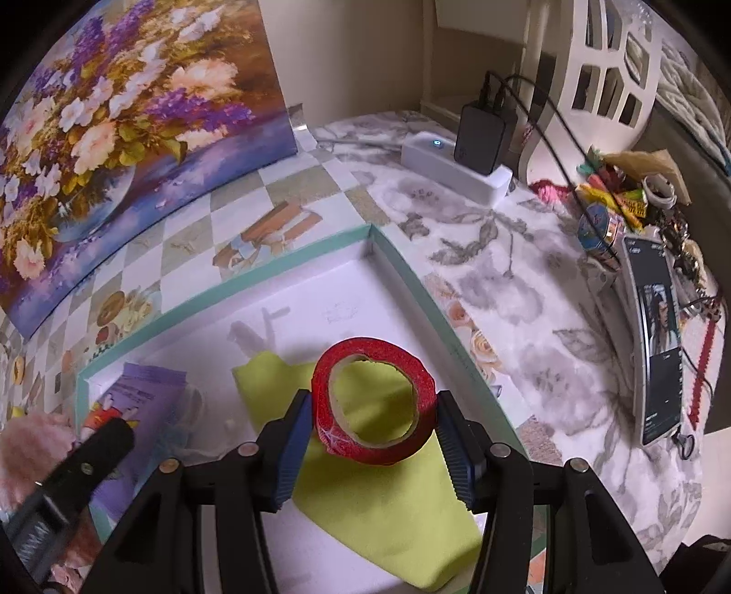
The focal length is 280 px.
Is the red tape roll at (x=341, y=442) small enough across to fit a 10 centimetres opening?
Yep
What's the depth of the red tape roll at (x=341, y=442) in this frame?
Estimated at 10.4 centimetres.
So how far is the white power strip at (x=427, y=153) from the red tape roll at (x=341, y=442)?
About 26.8 centimetres, straight-line.
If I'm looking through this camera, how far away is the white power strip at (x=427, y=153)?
It's roughly 24.3 centimetres from the lens.
